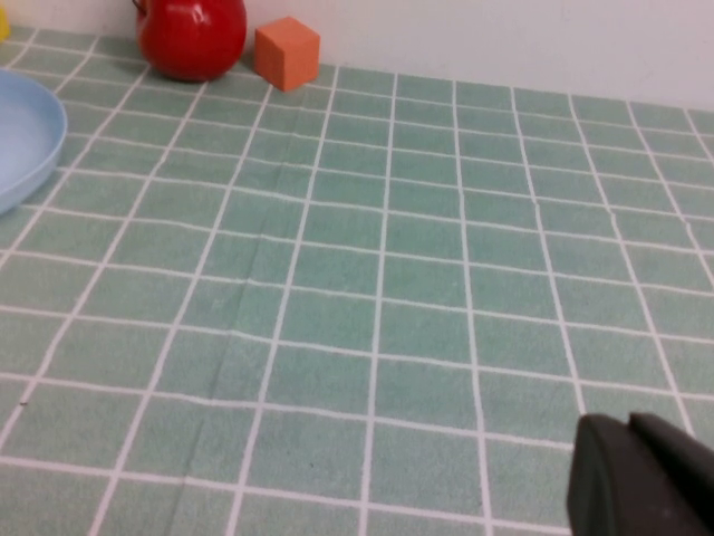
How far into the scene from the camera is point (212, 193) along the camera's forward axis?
0.424 metres

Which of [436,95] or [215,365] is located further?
[436,95]

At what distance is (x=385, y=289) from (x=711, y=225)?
0.250m

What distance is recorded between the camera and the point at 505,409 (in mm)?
318

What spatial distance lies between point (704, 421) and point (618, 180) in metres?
0.223

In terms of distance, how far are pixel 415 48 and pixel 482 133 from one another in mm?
108

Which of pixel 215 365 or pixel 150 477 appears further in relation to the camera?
pixel 215 365

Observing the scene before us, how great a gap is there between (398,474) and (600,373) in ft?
0.416

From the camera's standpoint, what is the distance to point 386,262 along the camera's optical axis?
392mm

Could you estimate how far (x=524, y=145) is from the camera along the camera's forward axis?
524 mm

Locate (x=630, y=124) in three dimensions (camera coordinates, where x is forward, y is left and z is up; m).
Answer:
(0.572, -0.238, 0.128)

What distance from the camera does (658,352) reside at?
1.184ft

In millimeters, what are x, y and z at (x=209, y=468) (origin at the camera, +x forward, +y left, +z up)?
(274, 56, -78)

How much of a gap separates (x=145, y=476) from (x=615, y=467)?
0.712ft

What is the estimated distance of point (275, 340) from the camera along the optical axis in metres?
0.333

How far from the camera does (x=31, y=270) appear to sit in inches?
13.83

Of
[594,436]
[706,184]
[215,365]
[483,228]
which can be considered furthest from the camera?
[706,184]

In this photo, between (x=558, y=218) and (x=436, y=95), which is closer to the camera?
(x=558, y=218)

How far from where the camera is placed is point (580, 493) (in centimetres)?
10.9

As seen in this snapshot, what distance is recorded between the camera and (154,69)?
0.547 meters

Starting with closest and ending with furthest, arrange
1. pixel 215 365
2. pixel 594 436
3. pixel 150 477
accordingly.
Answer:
pixel 594 436, pixel 150 477, pixel 215 365

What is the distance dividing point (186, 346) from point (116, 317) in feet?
0.131

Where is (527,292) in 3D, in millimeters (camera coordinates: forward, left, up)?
(387, -102, -9)
